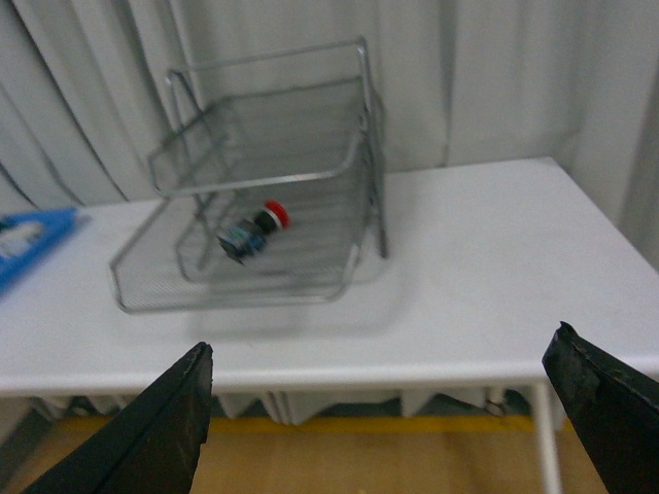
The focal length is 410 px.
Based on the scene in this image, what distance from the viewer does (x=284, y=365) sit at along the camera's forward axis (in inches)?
17.53

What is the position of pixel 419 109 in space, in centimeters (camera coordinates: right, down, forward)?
(14.9, -23.7, 67.9)

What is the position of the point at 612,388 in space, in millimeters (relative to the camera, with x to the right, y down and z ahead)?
(55, 27, 79)

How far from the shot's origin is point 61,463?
0.06m

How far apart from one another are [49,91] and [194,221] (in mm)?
413

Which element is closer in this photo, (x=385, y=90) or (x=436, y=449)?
(x=385, y=90)

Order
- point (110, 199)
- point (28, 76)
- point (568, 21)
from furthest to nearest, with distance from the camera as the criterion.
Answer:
point (110, 199)
point (28, 76)
point (568, 21)

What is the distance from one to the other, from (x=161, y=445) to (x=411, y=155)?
28.09 inches

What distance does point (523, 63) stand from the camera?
2.049ft

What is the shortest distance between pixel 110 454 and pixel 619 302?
0.52m

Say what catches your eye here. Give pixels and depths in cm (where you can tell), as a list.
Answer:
- button (253, 230): 45.7 cm
- rack (257, 154)

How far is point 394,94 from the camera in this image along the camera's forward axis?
66.6cm

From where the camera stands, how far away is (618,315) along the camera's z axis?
42.9cm

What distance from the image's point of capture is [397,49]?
2.047 feet

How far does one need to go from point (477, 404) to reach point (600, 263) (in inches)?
28.62

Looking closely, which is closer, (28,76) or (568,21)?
(568,21)

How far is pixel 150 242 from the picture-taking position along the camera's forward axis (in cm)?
49.8

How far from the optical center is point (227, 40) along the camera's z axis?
629 millimetres
